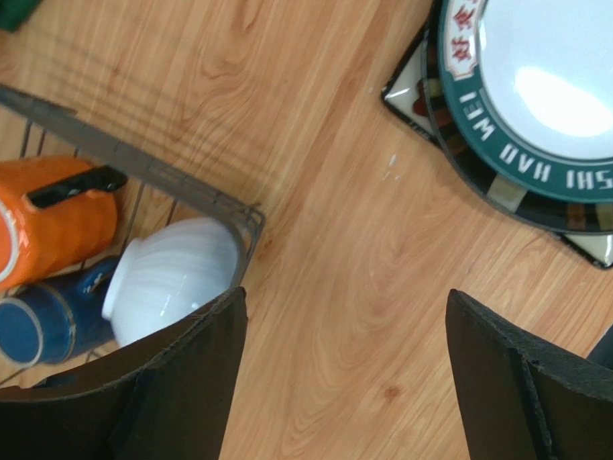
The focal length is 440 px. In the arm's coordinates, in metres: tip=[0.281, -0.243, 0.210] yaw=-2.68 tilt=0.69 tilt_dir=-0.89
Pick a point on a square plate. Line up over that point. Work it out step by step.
Square plate: at (608, 242)
Going straight down, the gripper lands at: (392, 218)
Gap right in the picture ≈ 0.154 m
Gap up in the picture ≈ -0.010 m
Picture right, in the arm's axes = (cos(yaw), sin(yaw)) = (cos(-2.68), sin(-2.68)) = (-0.895, -0.445)
Picture up, in the arm's axes = (-sin(yaw), cos(yaw)) = (0.445, -0.895)
Move = gap right × picture right + gap up × picture up = 0.154 × (-0.895, -0.445) + (-0.010) × (0.445, -0.895) = (-0.142, -0.060) m
Goal = tip + move = (0.281, -0.243) + (-0.142, -0.060) = (0.139, -0.303) m
Length of the move = √((-0.142)² + (-0.060)²) = 0.154 m
Lined up already (within 0.02 m)? 0.154 ≥ 0.02, so no
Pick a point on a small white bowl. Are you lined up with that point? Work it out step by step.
Small white bowl: at (170, 277)
Going straight down, the gripper lands at: (392, 218)
Gap right in the picture ≈ -0.123 m
Gap up in the picture ≈ -0.024 m
Picture right, in the arm's axes = (cos(yaw), sin(yaw)) = (cos(-2.68), sin(-2.68)) = (-0.895, -0.445)
Picture up, in the arm's axes = (-sin(yaw), cos(yaw)) = (0.445, -0.895)
Move = gap right × picture right + gap up × picture up = -0.123 × (-0.895, -0.445) + (-0.024) × (0.445, -0.895) = (0.099, 0.076) m
Goal = tip + move = (0.281, -0.243) + (0.099, 0.076) = (0.380, -0.167) m
Length of the move = √(0.099² + 0.076²) = 0.125 m
Lined up (within 0.02 m)? 0.125 ≥ 0.02, so no
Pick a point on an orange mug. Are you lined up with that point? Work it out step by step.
Orange mug: at (3, 221)
Going straight down, the gripper lands at: (392, 218)
Gap right in the picture ≈ -0.236 m
Gap up in the picture ≈ 0.006 m
Picture right, in the arm's axes = (cos(yaw), sin(yaw)) = (cos(-2.68), sin(-2.68)) = (-0.895, -0.445)
Picture up, in the arm's axes = (-sin(yaw), cos(yaw)) = (0.445, -0.895)
Move = gap right × picture right + gap up × picture up = -0.236 × (-0.895, -0.445) + 0.006 × (0.445, -0.895) = (0.214, 0.100) m
Goal = tip + move = (0.281, -0.243) + (0.214, 0.100) = (0.495, -0.143) m
Length of the move = √(0.214² + 0.100²) = 0.236 m
Lined up (within 0.02 m)? 0.236 ≥ 0.02, so no
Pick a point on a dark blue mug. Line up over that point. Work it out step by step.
Dark blue mug: at (44, 322)
Going straight down, the gripper lands at: (392, 218)
Gap right in the picture ≈ -0.228 m
Gap up in the picture ≈ -0.065 m
Picture right, in the arm's axes = (cos(yaw), sin(yaw)) = (cos(-2.68), sin(-2.68)) = (-0.895, -0.445)
Picture up, in the arm's axes = (-sin(yaw), cos(yaw)) = (0.445, -0.895)
Move = gap right × picture right + gap up × picture up = -0.228 × (-0.895, -0.445) + (-0.065) × (0.445, -0.895) = (0.175, 0.160) m
Goal = tip + move = (0.281, -0.243) + (0.175, 0.160) = (0.456, -0.083) m
Length of the move = √(0.175² + 0.160²) = 0.237 m
Lined up already (within 0.02 m)? 0.237 ≥ 0.02, so no
